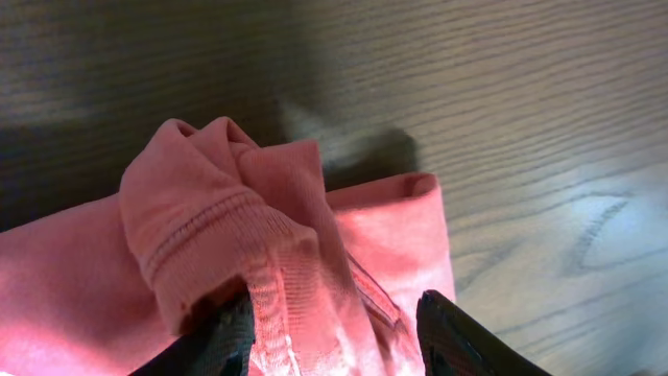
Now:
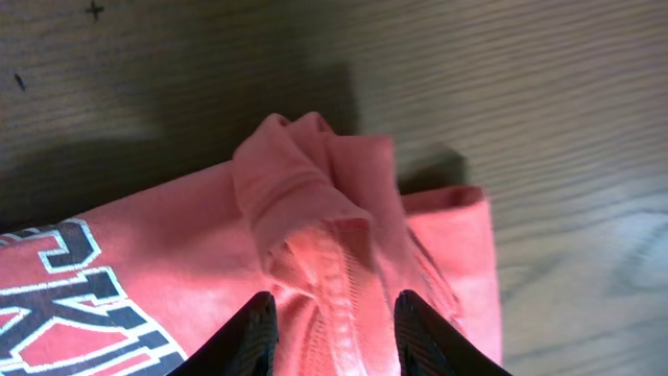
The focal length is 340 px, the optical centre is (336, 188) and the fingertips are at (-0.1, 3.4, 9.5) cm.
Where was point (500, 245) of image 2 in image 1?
[456, 234]
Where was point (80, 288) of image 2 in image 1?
out of view
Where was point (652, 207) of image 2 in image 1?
[603, 190]
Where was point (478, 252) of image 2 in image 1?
[433, 243]
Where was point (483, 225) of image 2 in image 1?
[437, 214]
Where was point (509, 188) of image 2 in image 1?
[468, 175]
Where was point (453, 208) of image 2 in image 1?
[406, 199]
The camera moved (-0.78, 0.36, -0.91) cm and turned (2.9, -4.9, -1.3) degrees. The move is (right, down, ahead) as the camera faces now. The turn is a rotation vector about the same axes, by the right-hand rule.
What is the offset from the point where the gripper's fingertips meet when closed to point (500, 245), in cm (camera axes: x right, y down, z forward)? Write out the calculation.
Same point in image 1: (456, 234)
Lens distortion: small, but the parallax is too slight for a reliable depth
Depth ≈ 18.3 cm
Right of the camera = (x - centre x) × depth / focal length = (500 - 336) × 18.3 / 340 = 8.8 cm
Down from the camera = (y - centre y) × depth / focal length = (245 - 188) × 18.3 / 340 = 3.1 cm
Offset = (right, down, depth) - fingertips = (8.8, 3.1, 18.3) - (-0.1, 3.4, 9.5) = (8.9, -0.3, 8.8) cm
Would closing now pinch that exact spot? no
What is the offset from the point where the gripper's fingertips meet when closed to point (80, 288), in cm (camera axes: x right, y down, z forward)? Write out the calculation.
Same point in image 1: out of view, so can't triangulate
Depth ≈ 12.6 cm
Right of the camera = (x - centre x) × depth / focal length = (80 - 336) × 12.6 / 340 = -9.5 cm
Down from the camera = (y - centre y) × depth / focal length = (288 - 188) × 12.6 / 340 = 3.7 cm
Offset = (right, down, depth) - fingertips = (-9.5, 3.7, 12.6) - (-0.1, 3.4, 9.5) = (-9.4, 0.3, 3.1) cm
Would closing now pinch that exact spot? no
